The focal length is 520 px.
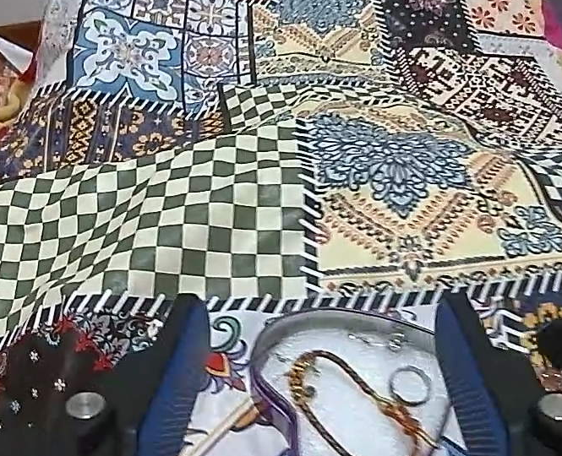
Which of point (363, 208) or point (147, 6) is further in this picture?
point (147, 6)

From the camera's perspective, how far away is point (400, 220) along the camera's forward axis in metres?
0.32

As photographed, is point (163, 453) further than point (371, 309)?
No

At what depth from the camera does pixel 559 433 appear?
71 millimetres

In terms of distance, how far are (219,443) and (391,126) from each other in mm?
294

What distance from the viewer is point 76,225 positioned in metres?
0.34

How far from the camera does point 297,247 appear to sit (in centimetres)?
31.0

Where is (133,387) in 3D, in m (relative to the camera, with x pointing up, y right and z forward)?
(-0.029, -0.027, 0.089)

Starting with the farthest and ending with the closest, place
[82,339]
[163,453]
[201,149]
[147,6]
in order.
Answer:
[147,6] > [201,149] > [82,339] > [163,453]

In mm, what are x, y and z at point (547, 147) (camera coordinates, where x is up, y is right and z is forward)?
(78, 268, 470)

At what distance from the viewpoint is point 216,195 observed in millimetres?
309

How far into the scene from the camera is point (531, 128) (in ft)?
1.75

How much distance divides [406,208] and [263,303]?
108mm

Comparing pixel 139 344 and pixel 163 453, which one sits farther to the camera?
pixel 139 344

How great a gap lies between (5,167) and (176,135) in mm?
174

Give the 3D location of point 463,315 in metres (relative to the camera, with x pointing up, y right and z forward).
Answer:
(-0.020, 0.040, 0.110)

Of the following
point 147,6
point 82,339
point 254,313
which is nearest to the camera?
point 82,339

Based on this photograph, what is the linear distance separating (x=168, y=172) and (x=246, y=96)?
0.20 m

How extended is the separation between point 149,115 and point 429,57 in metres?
0.36

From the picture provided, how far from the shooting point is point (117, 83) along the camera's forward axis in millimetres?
488

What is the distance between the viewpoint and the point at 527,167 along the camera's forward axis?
368 millimetres

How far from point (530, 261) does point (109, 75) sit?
417 mm

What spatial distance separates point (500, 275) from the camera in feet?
0.95
